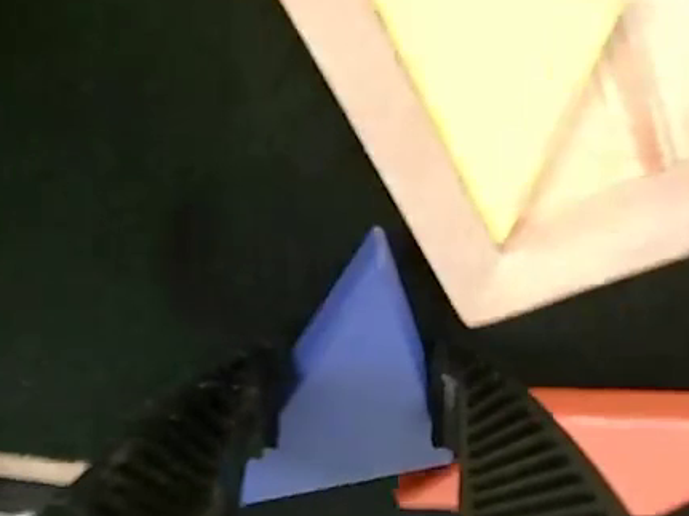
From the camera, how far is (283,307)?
0.401 ft

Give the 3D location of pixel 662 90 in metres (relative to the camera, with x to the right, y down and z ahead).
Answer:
(0.043, -0.023, 0.099)

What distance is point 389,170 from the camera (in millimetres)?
104

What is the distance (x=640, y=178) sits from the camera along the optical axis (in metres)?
0.105

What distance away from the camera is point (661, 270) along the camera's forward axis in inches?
4.52

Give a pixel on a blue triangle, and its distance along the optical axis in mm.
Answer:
(352, 350), 117 mm

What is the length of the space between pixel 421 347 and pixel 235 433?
0.116 ft

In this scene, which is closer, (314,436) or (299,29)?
(299,29)

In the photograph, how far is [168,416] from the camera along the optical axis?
0.105 m

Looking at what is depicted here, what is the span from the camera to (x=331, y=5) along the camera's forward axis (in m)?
0.093

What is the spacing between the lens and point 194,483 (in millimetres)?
95

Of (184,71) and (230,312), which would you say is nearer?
(184,71)

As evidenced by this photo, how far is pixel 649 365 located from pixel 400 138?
0.200 feet

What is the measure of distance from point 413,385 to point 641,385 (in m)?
0.041

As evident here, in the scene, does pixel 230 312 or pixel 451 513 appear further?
pixel 451 513

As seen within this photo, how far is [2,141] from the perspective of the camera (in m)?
0.110

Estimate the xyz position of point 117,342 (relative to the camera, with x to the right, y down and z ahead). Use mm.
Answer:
(-40, 15, 129)

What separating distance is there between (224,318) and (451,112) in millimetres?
53
